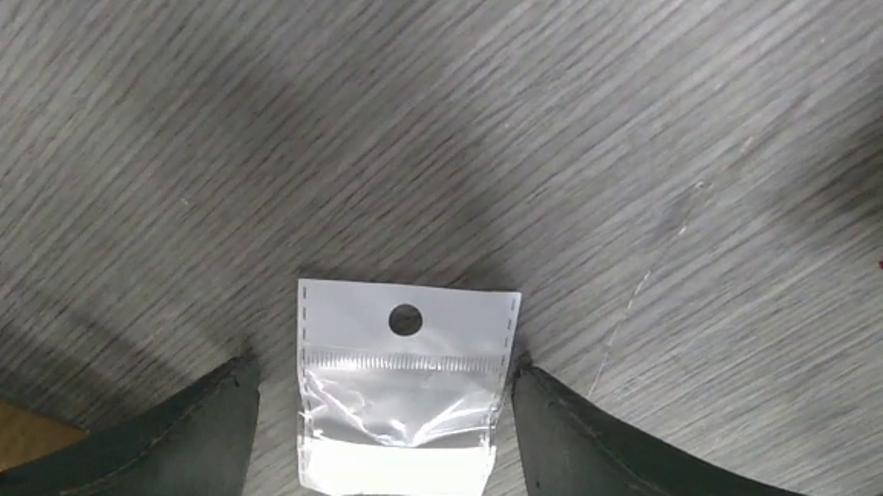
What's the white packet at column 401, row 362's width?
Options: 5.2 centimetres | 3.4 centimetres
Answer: 5.2 centimetres
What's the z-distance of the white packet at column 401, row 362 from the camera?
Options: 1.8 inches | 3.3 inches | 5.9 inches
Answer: 5.9 inches
